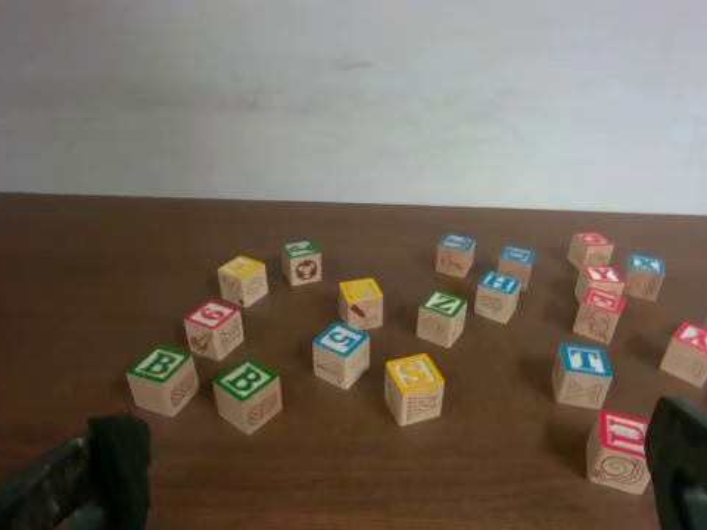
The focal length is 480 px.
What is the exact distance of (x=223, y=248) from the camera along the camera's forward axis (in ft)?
1.694

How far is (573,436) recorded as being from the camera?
0.297m

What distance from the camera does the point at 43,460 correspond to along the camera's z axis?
76mm

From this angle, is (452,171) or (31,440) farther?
(452,171)

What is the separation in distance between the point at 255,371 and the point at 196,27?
0.415 metres

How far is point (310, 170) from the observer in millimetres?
606

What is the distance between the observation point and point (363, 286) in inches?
15.59

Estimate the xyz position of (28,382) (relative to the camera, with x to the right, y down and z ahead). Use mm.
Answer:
(-226, 82, 346)

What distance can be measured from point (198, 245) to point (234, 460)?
0.290 m

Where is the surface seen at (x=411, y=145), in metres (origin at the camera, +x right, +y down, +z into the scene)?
(0.072, -0.147, 0.581)

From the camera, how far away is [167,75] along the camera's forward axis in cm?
56.2

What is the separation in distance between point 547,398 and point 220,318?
0.792 ft

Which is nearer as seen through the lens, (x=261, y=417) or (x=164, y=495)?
(x=164, y=495)

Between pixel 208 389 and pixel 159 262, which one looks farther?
pixel 159 262

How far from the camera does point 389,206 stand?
0.612 meters

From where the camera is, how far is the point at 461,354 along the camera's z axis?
0.366 meters

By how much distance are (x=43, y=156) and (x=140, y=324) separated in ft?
1.174

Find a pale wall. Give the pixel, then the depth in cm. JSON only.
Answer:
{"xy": [383, 89], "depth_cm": 55.1}
